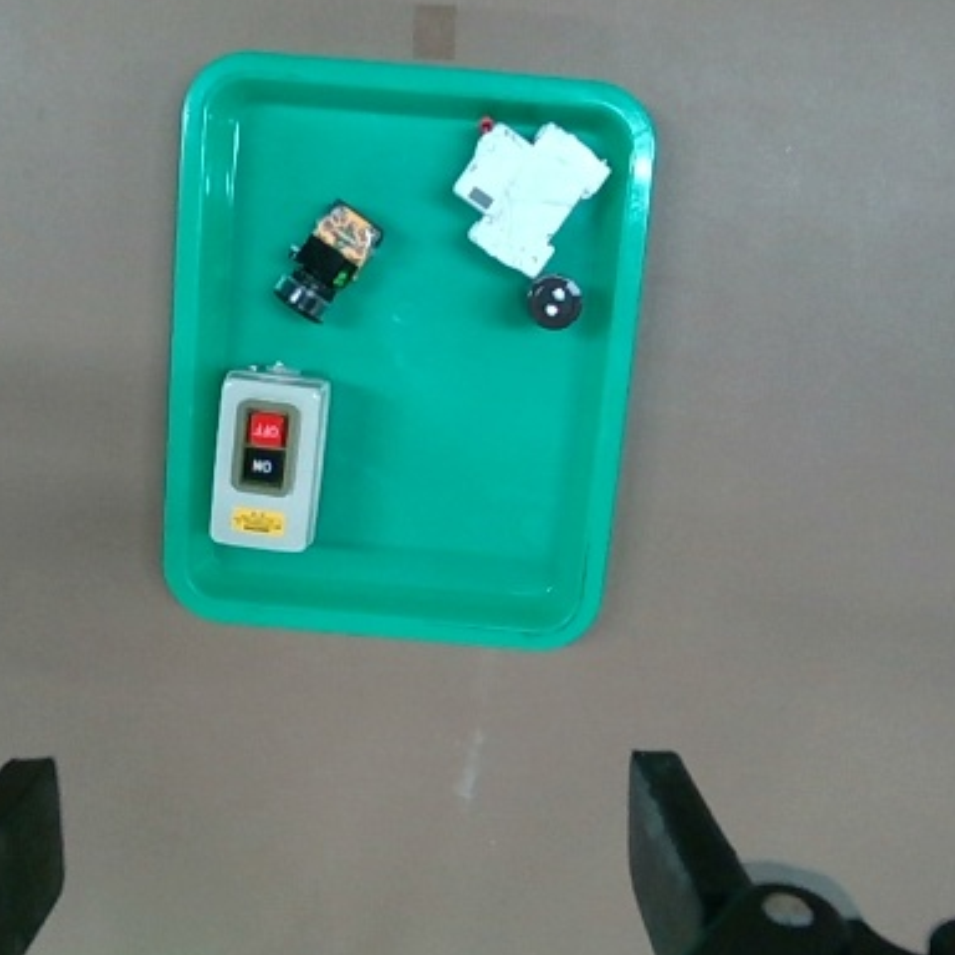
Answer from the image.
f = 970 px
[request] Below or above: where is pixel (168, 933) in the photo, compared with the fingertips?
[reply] below
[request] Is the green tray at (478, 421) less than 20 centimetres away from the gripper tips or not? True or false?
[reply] false
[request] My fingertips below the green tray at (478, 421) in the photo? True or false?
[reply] true
